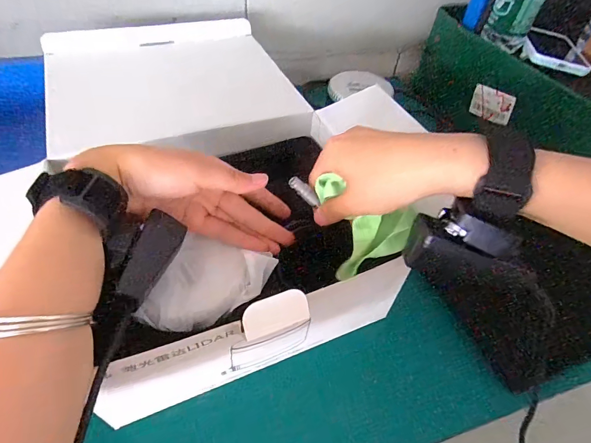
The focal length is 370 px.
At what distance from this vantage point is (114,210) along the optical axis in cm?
24.4

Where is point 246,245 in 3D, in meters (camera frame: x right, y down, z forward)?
(-0.041, 0.021, 0.308)

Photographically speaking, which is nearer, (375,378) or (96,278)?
(96,278)

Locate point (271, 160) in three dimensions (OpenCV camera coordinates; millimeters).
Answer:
(-31, -81, 489)

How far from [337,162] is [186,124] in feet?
0.721

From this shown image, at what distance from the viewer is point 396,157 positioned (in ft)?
0.760

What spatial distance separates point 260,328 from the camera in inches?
9.24

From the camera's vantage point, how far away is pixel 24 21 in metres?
0.501

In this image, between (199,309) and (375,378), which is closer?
(199,309)

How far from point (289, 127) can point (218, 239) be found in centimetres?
18.1

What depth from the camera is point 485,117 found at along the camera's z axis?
568 mm

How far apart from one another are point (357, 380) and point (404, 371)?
63 millimetres

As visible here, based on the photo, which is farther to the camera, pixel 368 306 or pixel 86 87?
pixel 86 87

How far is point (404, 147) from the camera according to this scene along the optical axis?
231 mm

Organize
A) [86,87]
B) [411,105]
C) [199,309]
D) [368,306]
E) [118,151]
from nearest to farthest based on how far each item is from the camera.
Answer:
[118,151], [199,309], [368,306], [86,87], [411,105]

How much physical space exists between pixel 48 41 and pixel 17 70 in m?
0.170

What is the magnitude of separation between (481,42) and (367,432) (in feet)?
1.841

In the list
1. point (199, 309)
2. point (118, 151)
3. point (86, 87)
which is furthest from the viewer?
point (86, 87)

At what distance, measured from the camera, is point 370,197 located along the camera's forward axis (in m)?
0.247

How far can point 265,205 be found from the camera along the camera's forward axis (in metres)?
0.332

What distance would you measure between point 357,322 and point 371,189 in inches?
6.73

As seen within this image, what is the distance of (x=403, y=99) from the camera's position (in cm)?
70.5

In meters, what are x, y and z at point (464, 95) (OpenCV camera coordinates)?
(0.276, -0.205, 0.596)
